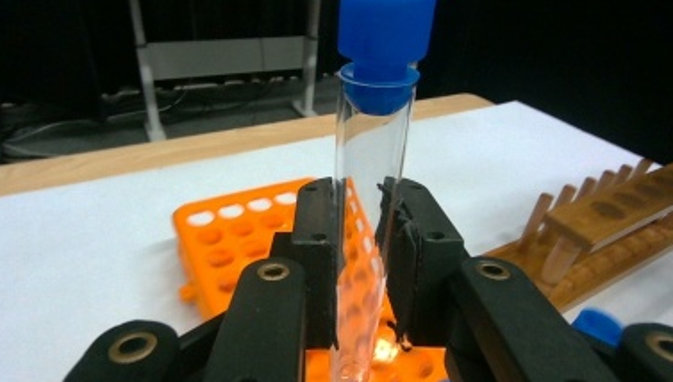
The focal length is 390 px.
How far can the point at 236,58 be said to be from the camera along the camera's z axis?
1739mm

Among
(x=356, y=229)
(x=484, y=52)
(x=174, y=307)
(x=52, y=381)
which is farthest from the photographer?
(x=484, y=52)

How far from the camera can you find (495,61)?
51.47 inches

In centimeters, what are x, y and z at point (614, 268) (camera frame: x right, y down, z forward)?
(23.7, 6.6, 33.4)

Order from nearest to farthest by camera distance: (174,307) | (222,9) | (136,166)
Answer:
(174,307) < (136,166) < (222,9)

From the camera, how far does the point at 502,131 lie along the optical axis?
586 millimetres

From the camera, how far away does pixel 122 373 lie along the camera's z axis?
0.162ft

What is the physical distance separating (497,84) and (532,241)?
3.714 feet

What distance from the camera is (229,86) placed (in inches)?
88.93

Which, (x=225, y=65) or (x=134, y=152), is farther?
(x=225, y=65)

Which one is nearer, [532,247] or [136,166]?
[532,247]

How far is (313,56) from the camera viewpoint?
1860mm

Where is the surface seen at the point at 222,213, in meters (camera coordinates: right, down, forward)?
(-0.085, 0.017, 0.286)

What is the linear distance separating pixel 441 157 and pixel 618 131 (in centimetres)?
79.8

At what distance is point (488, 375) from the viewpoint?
6.6cm

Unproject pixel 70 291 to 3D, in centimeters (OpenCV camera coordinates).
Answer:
(-18.8, 7.1, 26.4)

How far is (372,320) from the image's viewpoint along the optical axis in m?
0.089

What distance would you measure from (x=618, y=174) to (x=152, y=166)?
0.471m

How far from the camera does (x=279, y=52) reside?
1.829 meters

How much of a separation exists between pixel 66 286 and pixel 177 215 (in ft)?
0.310

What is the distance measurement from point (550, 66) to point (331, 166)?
39.36 inches
